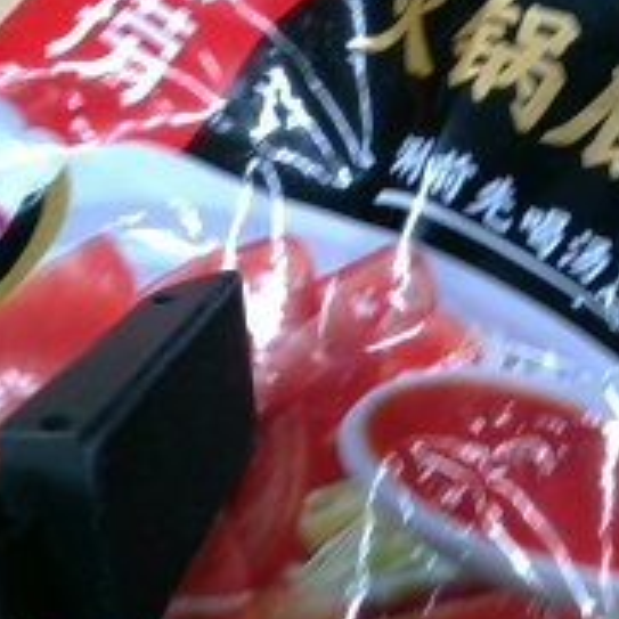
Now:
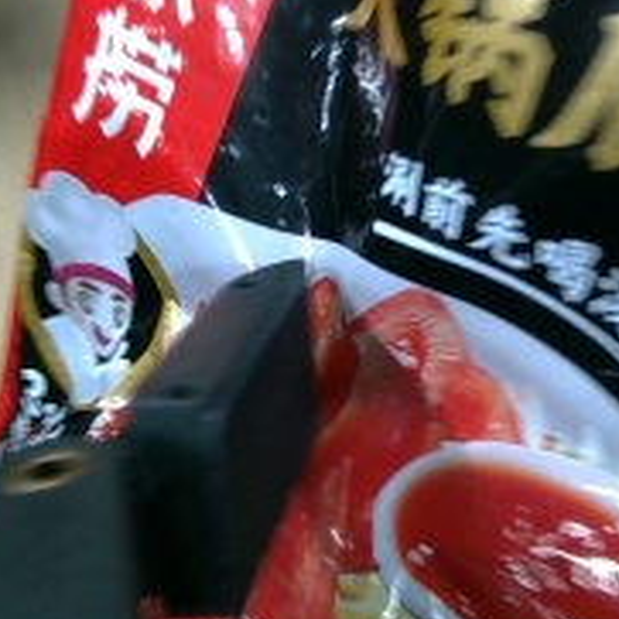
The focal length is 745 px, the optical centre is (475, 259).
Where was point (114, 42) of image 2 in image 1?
moved
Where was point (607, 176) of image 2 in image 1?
moved
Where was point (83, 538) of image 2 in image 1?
on the gripper
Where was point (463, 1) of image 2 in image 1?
moved
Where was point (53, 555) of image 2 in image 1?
on the gripper
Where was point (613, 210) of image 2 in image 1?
moved
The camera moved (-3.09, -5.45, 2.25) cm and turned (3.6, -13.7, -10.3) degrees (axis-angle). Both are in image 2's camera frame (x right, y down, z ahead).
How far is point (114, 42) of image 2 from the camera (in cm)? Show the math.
Match in image 1: it moved, so can't triangulate
Depth ≈ 12.2 cm
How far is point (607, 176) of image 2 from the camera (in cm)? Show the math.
Match in image 1: it moved, so can't triangulate
Depth ≈ 7.8 cm
